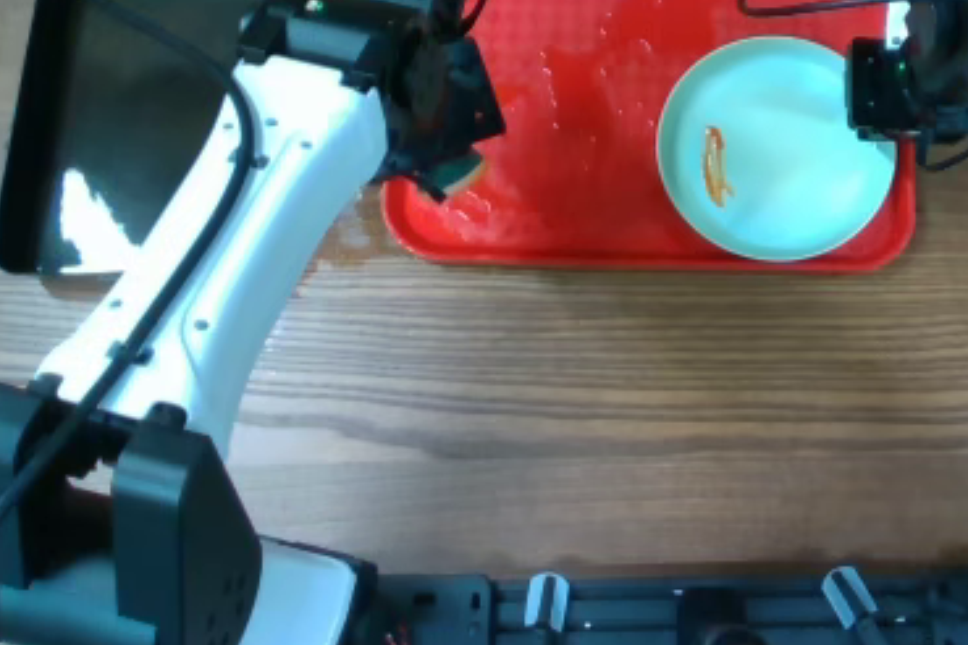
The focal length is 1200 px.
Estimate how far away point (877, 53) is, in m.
0.830
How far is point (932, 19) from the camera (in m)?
0.668
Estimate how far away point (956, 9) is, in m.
0.659
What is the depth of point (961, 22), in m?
0.664
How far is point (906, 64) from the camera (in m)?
0.783
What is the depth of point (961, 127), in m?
0.825
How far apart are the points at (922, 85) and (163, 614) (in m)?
0.534
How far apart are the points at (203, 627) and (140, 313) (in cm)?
11.8
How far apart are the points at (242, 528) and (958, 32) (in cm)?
44.1
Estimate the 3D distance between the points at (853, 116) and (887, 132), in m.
0.027
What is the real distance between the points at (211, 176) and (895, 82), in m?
0.470
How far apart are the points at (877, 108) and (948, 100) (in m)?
0.056
